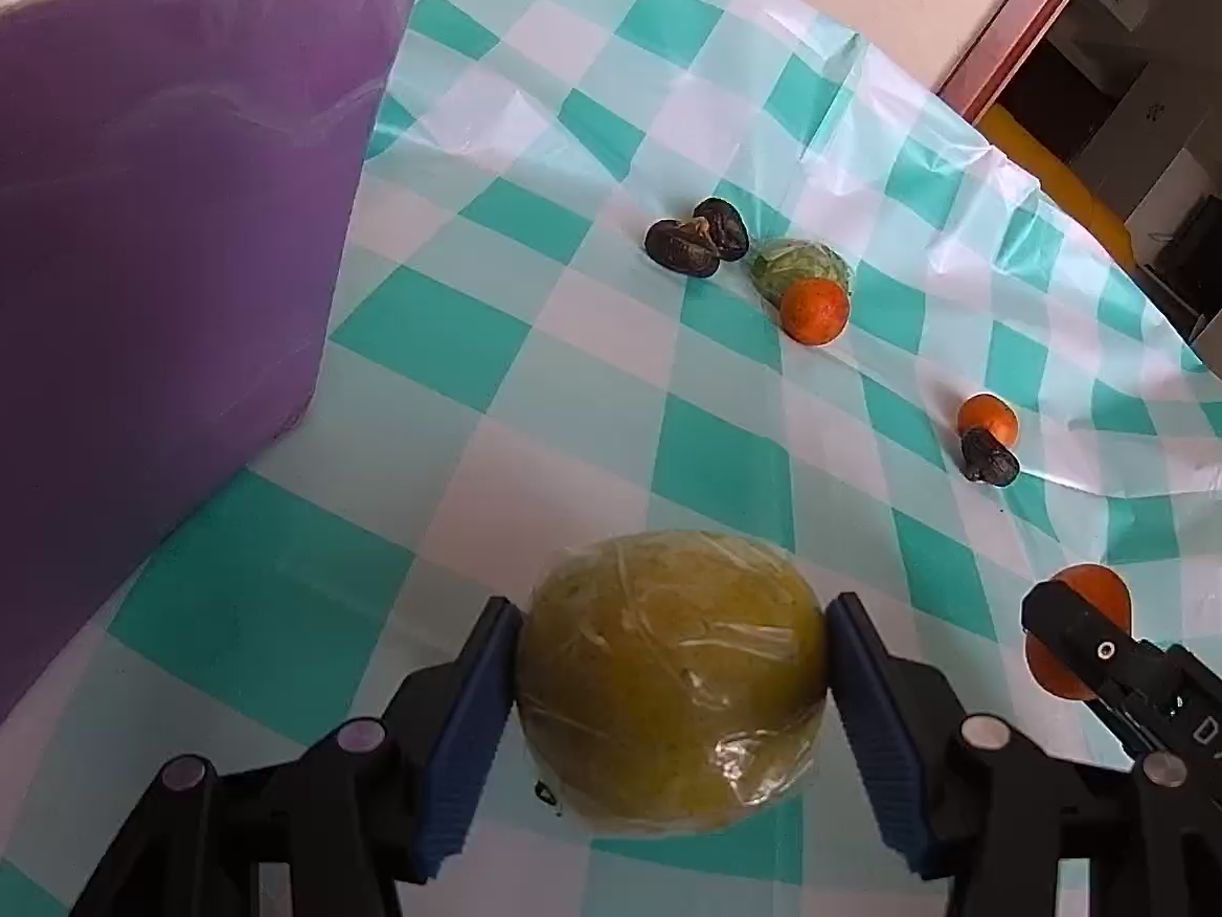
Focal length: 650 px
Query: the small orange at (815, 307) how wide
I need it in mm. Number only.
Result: 38
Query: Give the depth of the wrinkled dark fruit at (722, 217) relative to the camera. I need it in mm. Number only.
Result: 367
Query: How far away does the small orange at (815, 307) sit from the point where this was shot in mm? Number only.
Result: 335
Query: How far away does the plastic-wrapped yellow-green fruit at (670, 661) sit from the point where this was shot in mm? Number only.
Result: 97
